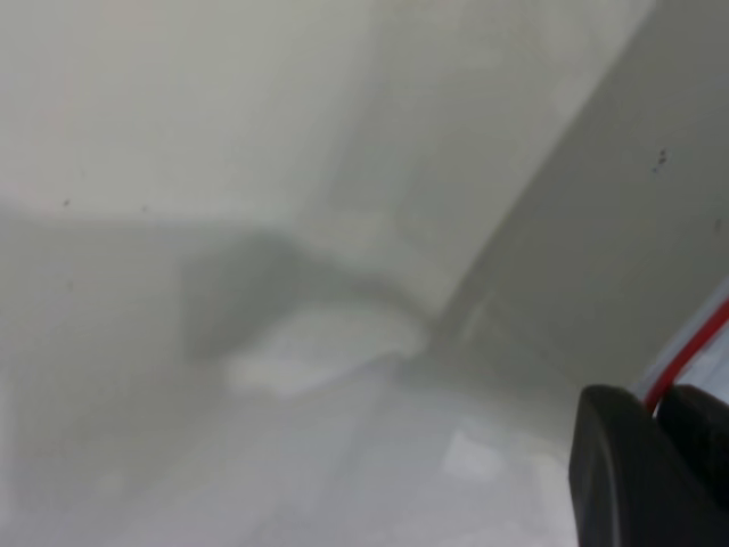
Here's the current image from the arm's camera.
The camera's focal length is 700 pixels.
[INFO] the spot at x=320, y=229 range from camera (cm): 18
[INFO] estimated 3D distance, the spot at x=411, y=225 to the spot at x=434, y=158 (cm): 2
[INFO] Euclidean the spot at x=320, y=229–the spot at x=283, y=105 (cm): 3
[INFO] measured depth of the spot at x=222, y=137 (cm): 17
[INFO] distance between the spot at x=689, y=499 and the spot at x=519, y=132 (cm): 13
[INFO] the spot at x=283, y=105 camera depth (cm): 17
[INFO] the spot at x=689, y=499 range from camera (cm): 9
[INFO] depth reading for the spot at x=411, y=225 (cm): 19
